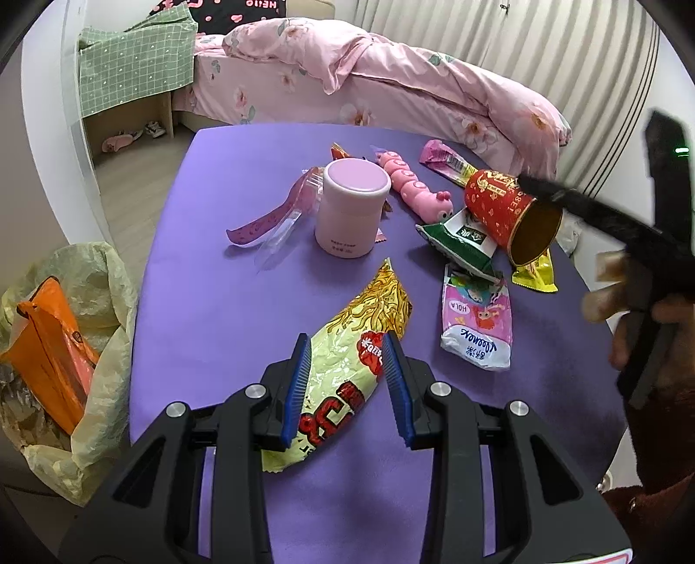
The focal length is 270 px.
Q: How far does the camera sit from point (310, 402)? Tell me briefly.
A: I'd estimate 11.9 centimeters.
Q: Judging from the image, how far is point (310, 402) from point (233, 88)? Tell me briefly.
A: I'd say 124.1 centimeters.
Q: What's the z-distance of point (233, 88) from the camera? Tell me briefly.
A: It's about 86.3 centimeters away.
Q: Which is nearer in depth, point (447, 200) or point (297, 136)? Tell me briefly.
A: Point (447, 200) is closer to the camera.
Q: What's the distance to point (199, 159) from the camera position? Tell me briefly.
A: The camera is 27.9 centimeters from point (199, 159).
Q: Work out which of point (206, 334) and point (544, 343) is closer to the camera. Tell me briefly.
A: Point (206, 334) is closer.
